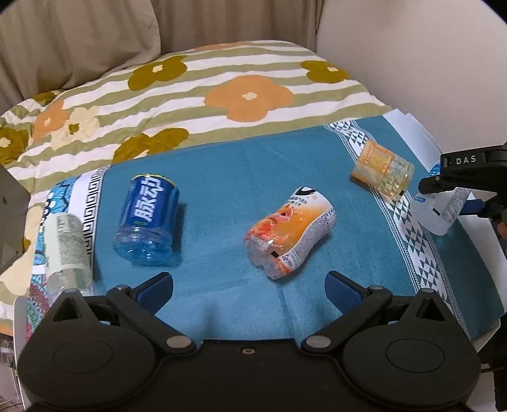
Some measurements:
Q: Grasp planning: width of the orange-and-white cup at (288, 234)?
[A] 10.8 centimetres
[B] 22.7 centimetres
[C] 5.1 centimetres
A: [C]
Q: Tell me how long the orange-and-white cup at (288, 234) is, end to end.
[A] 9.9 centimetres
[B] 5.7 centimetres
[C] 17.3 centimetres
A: [A]
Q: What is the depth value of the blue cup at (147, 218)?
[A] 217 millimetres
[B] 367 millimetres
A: [A]
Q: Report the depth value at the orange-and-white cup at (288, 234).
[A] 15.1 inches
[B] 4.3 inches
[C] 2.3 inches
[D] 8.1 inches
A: [D]
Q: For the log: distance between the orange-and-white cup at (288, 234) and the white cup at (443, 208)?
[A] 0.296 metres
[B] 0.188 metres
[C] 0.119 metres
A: [B]
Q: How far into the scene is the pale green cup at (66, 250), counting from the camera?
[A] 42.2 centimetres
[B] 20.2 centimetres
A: [B]
